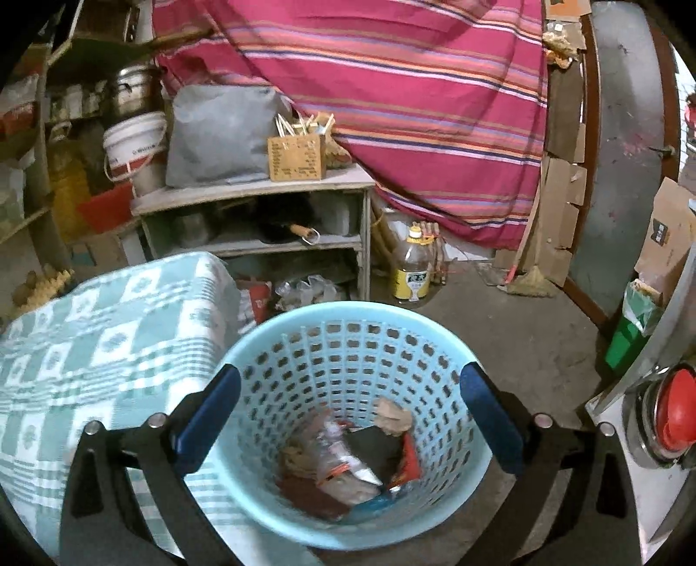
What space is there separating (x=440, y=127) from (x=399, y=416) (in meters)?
1.055

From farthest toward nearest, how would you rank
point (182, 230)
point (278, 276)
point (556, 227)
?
point (556, 227)
point (278, 276)
point (182, 230)

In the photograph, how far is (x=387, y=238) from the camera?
3.666 ft

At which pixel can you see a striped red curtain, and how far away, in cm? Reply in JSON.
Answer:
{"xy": [413, 96], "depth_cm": 83.8}

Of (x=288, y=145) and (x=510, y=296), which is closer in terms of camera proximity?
(x=288, y=145)

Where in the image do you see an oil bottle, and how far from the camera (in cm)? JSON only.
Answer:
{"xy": [411, 270], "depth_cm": 103.1}

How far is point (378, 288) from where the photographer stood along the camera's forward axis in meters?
1.186

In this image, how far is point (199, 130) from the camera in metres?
0.633

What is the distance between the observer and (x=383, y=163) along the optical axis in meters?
0.988

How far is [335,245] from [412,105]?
65.5 cm

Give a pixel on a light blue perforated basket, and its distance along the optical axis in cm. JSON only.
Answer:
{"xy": [348, 322], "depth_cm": 31.1}

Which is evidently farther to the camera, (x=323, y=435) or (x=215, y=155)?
(x=215, y=155)

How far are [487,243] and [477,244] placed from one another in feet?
0.191

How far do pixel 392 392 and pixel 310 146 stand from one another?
2.045 ft

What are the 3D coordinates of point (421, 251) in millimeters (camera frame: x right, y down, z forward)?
(286, -134, 1024)

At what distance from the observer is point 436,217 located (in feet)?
3.841

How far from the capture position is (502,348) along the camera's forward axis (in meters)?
0.901

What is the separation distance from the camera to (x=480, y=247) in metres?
1.367

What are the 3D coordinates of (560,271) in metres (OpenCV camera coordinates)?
(1.194, -0.078, 1.160)

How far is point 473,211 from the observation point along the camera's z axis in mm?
1150

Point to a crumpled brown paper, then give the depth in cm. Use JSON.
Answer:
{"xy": [394, 416], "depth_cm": 33.5}
